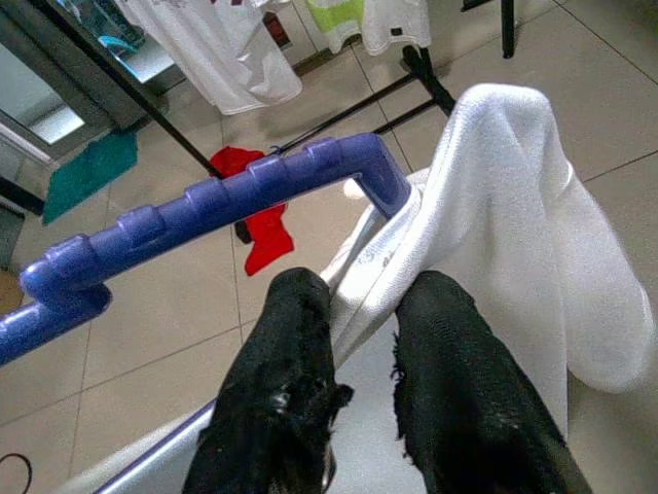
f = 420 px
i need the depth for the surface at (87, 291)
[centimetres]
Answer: 9.8
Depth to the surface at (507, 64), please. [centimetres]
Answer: 103.7
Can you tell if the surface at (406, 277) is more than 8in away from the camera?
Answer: Nope.
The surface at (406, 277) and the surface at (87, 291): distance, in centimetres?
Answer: 7.4
